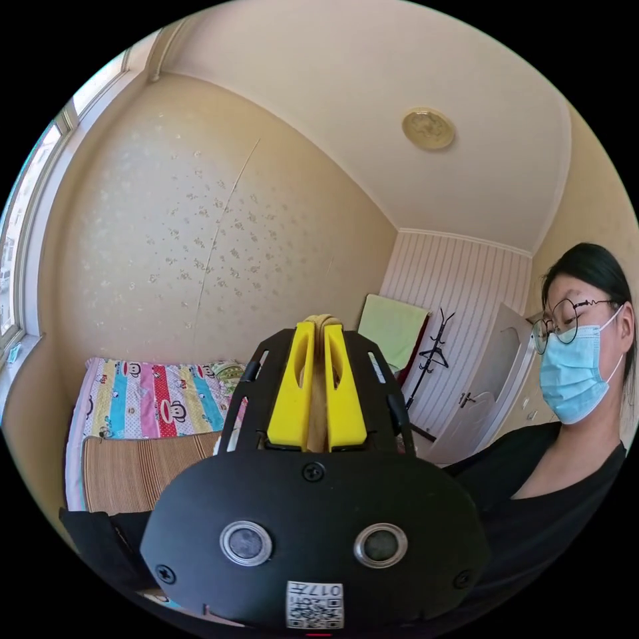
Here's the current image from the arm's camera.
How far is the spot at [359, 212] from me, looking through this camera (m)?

around 2.304 meters

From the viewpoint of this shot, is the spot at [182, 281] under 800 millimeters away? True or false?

false

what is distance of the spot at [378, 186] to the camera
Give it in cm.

around 204.6 centimeters

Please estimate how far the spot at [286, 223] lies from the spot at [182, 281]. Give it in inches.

around 45.7 inches

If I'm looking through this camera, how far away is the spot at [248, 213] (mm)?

around 1484 millimeters

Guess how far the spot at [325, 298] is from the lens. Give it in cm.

around 239.6 centimeters

